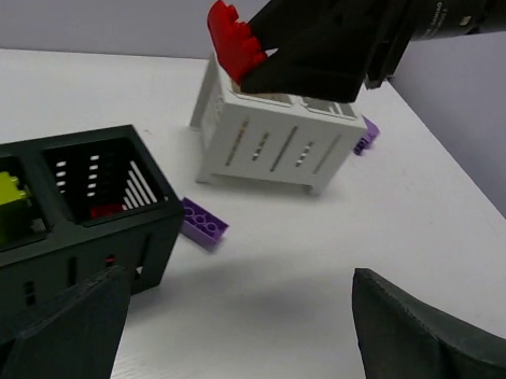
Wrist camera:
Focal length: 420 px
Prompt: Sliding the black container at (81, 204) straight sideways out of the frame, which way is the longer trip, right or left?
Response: Right.

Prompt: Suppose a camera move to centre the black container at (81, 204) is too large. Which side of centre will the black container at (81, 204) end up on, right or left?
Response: Right.

